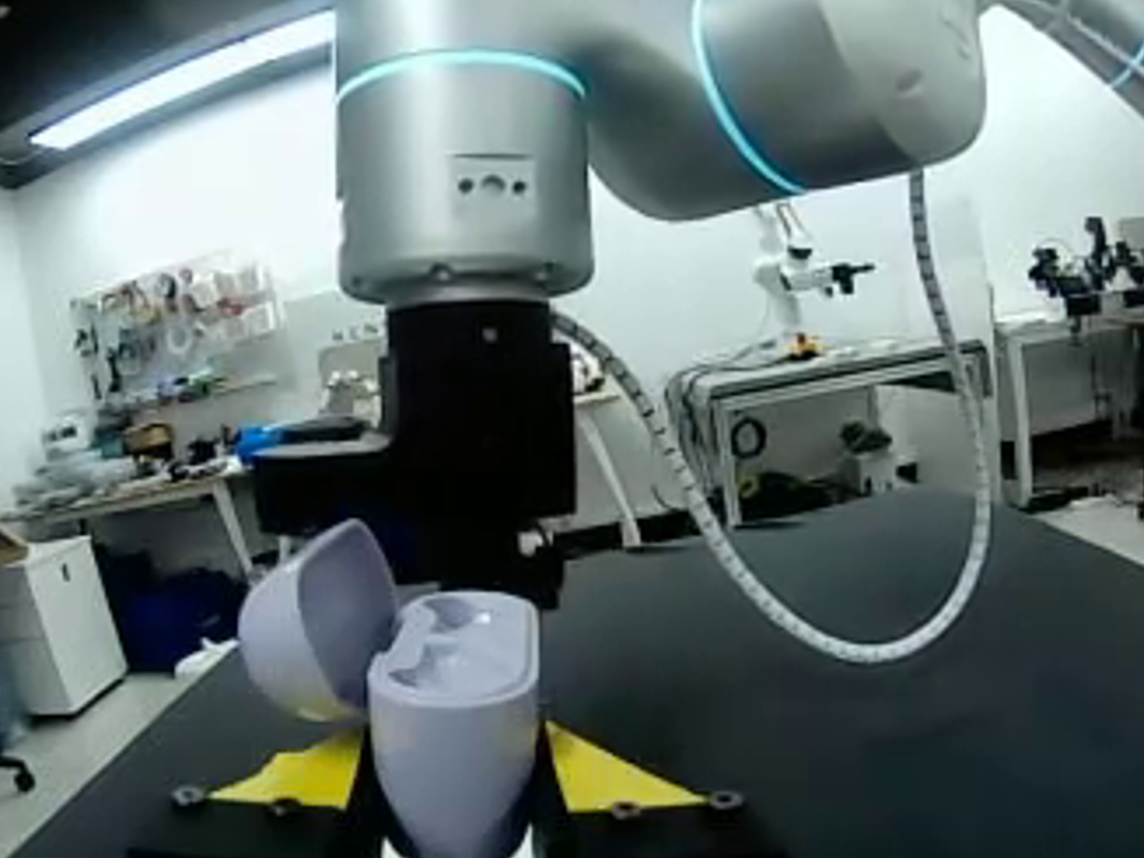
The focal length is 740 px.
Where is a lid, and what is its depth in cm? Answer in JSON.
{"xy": [320, 614], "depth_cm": 10.5}
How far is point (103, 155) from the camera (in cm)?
328.1
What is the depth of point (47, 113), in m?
2.855
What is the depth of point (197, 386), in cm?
325.7
